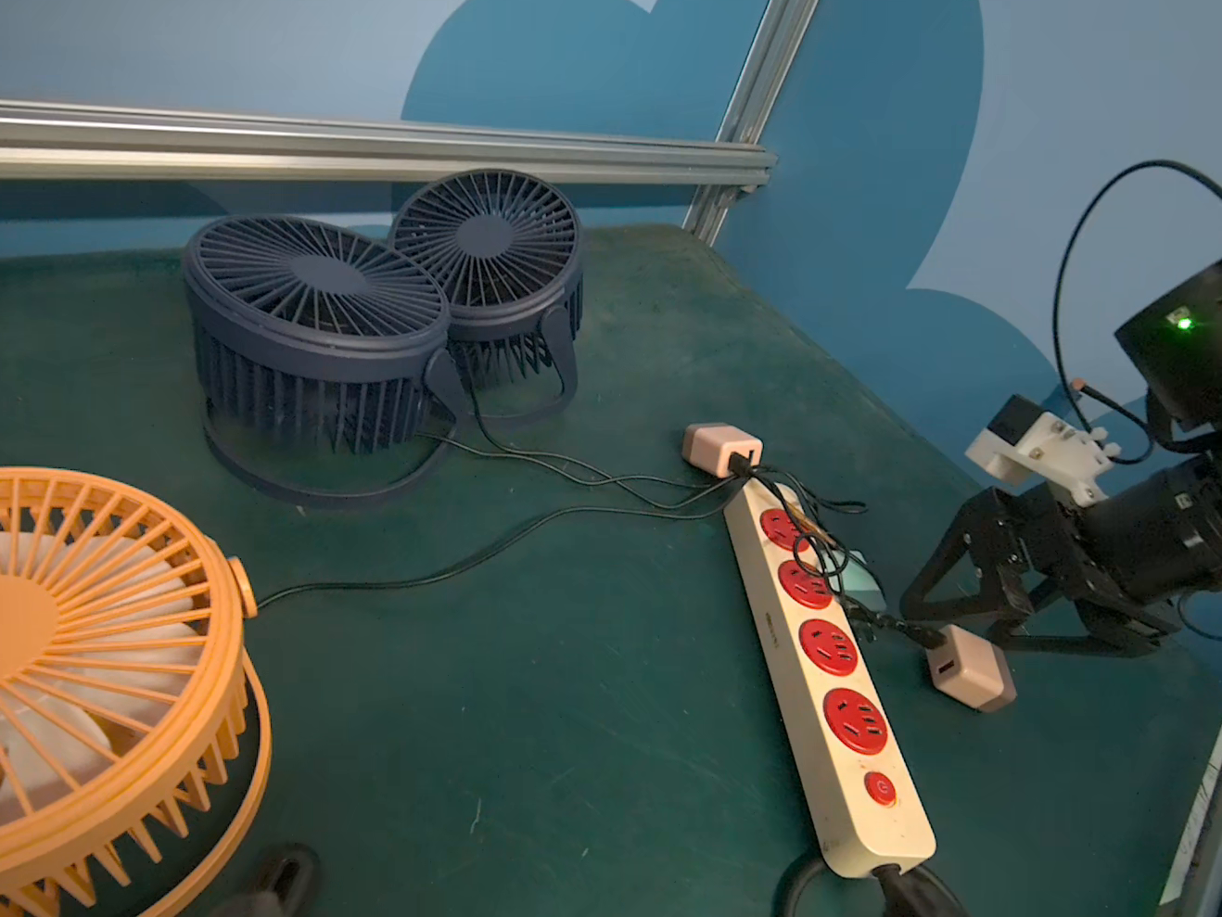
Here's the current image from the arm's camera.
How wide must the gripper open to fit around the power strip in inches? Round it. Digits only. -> 2
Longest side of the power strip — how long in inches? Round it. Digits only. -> 8
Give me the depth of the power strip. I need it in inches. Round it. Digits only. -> 12
